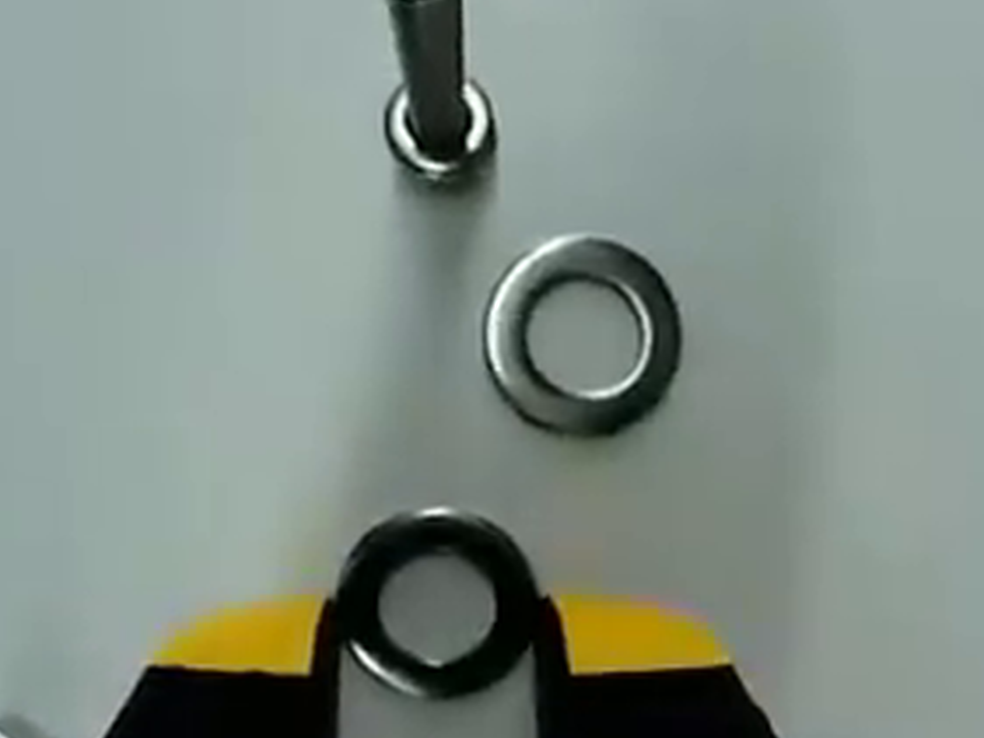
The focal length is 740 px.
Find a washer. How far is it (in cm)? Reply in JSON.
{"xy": [600, 260], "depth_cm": 13.8}
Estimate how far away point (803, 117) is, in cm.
14.2
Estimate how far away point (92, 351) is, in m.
0.14
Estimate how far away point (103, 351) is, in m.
0.14
